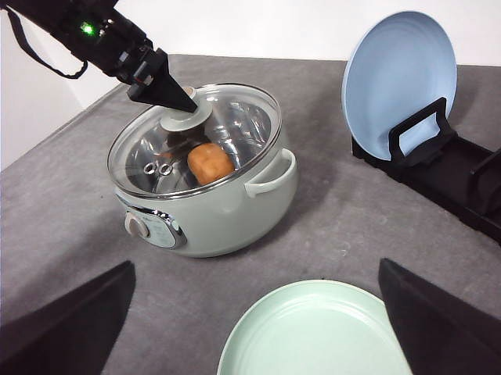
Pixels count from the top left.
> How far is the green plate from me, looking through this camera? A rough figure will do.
380mm
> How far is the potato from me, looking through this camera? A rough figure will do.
486mm
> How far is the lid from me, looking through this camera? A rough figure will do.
556mm
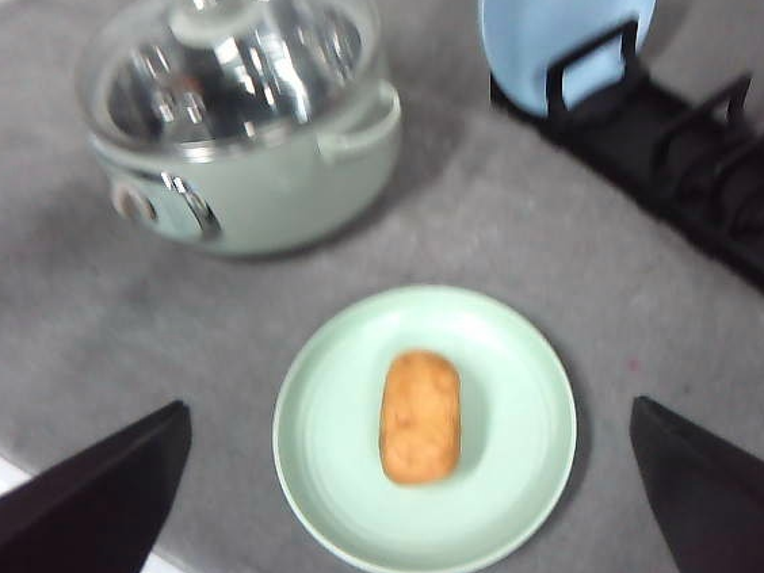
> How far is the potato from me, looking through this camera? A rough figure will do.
377mm
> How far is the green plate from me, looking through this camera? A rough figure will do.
401mm
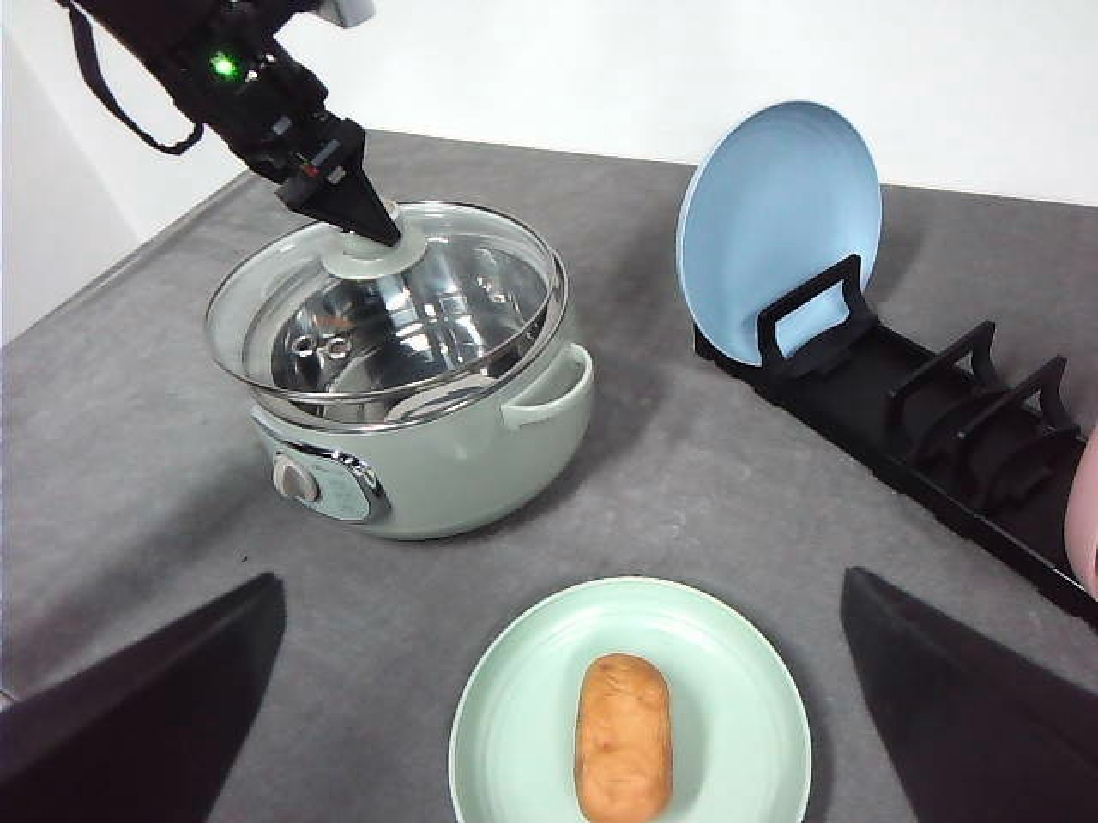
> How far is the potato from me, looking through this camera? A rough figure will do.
406mm
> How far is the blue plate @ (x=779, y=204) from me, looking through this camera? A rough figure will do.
617mm
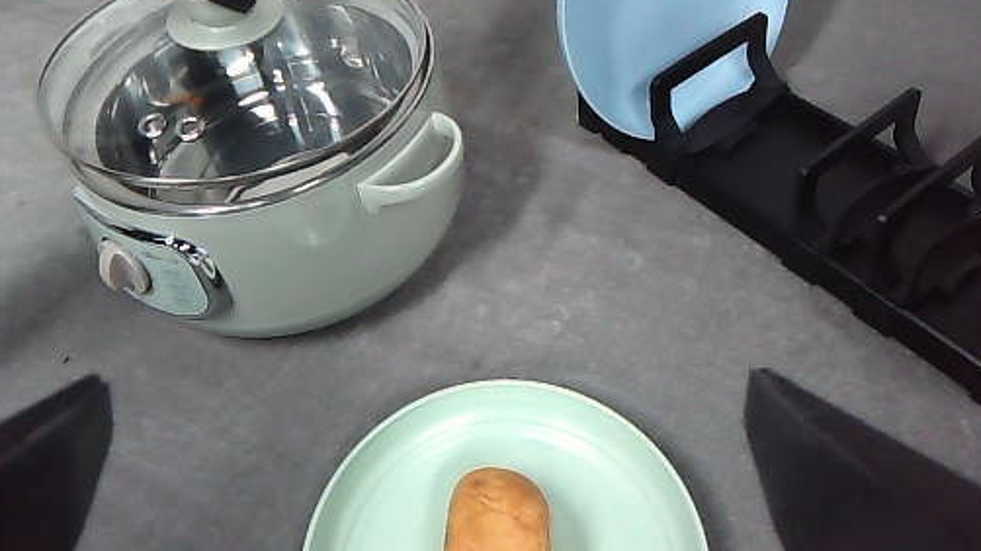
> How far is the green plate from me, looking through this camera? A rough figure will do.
453mm
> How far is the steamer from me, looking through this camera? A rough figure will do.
484mm
